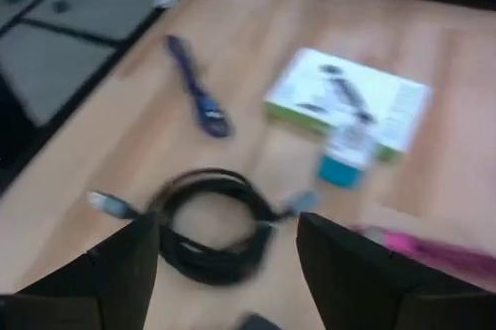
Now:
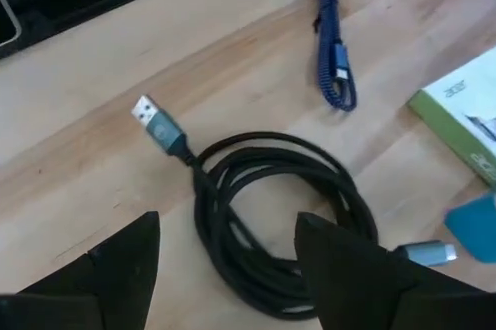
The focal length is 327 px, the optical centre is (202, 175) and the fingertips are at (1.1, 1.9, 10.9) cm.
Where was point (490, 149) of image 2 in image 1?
[319, 118]
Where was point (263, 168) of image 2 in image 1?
[190, 196]
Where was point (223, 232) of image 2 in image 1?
[176, 249]
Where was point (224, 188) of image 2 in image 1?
[168, 221]
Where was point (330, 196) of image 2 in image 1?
[237, 196]
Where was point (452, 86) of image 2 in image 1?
[283, 90]
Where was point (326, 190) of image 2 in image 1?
[235, 195]
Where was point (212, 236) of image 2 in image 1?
[170, 254]
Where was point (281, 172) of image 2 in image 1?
[202, 194]
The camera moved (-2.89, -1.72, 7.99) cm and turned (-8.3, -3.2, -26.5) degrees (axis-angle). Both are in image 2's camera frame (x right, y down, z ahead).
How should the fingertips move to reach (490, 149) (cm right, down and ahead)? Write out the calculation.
Match in image 1: (319, 118)
Lens distortion: small
With the camera's turn undone = (319, 118) rotated by (8.3, 3.2, 26.5) degrees = (368, 134)
Parallax in x = 368 - 490 = -122 px
Pixels from centre = 368 - 202 = 166 px
Depth = (focal length * move right - pixels from centre * move ahead) / parallax = (327 * (-2.89) - 166 * 7.99) / (-122) = (-945.03 - 1326.34) / (-122) = -2271.37 / (-122) = 18.6 cm
Right of the camera: about 16.7 cm
Down from the camera: about -1.5 cm
From the fingertips = (right, down, depth) - fingertips = (16.7, -1.5, 18.6) - (1.1, 1.9, 10.9) = (15.6, -3.4, 7.7) cm
Is that point where the fingertips would close? no
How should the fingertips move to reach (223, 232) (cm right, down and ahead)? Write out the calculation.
Match in image 1: (176, 249)
Lens distortion: small
With the camera's turn undone = (176, 249) rotated by (8.3, 3.2, 26.5) degrees = (175, 187)
Parallax in x = 175 - 223 = -48 px
Pixels from centre = 175 - 202 = -27 px
Depth = (focal length * move right - pixels from centre * move ahead) / parallax = (327 * (-2.89) - (-27) * 7.99) / (-48) = (-945.03 - (-215.73)) / (-48) = -729.3 / (-48) = 15.2 cm
Right of the camera = (x - centre x) * depth / focal length = (223 - 202) * 15.2 / 327 = 1.0 cm
Down from the camera = (y - centre y) * depth / focal length = (232 - 175) * 15.2 / 327 = 2.6 cm
From the fingertips = (right, down, depth) - fingertips = (1.0, 2.6, 15.2) - (1.1, 1.9, 10.9) = (-0.1, 0.7, 4.3) cm
Is that point where the fingertips would close? no
